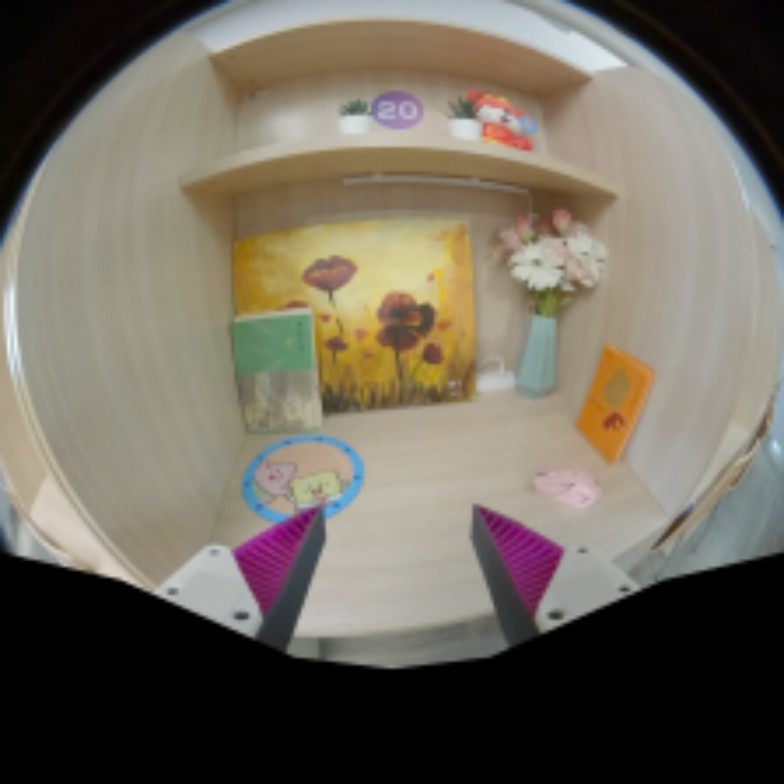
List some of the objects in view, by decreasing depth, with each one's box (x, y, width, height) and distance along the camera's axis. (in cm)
- white power strip: [476, 371, 38, 21]; 71.3 cm
- light blue vase: [514, 315, 42, 84]; 62.4 cm
- poppy flower painting: [234, 217, 242, 196]; 59.9 cm
- green book: [231, 308, 91, 122]; 56.1 cm
- flower bouquet: [497, 210, 112, 186]; 48.7 cm
- orange book: [578, 346, 76, 116]; 45.5 cm
- pink scrunchie: [532, 469, 70, 39]; 39.3 cm

